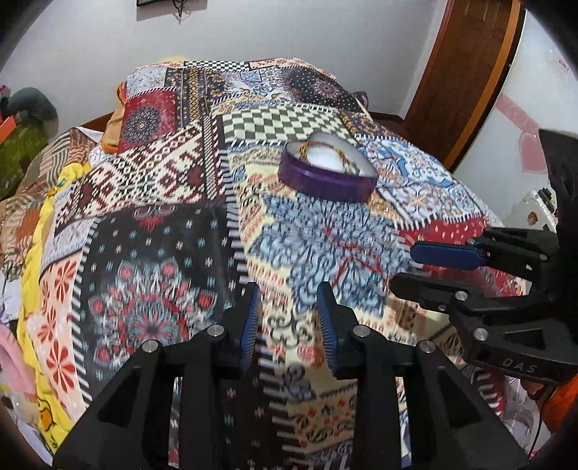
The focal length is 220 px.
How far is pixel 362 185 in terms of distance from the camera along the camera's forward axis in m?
0.204

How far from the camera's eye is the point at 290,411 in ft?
0.316

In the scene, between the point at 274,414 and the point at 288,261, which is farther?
the point at 288,261

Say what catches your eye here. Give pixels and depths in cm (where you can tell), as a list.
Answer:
- wooden door (466,72)
- patterned bedspread (152,224): 16.7 cm
- thin red cord necklace (372,267)
- purple heart-shaped box (327,176): 19.6 cm
- yellow blanket (36,274)

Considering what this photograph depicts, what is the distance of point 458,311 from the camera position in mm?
85

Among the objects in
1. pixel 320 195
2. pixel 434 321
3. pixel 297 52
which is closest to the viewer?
pixel 434 321

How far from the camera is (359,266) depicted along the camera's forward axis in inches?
6.41

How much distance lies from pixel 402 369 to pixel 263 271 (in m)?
0.110

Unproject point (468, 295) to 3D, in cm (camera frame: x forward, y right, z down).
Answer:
(8.6, 9.5, 3.3)

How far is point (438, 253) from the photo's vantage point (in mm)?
131

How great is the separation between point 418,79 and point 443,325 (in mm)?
2326

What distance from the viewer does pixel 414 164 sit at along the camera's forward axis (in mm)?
321

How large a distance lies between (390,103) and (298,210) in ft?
7.302

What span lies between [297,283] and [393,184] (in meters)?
0.204

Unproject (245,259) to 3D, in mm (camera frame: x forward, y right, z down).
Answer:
(160, -32, 20)

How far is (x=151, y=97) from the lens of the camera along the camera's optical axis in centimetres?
41.2

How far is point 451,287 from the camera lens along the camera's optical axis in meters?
0.098

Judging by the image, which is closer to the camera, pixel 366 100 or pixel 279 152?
pixel 279 152
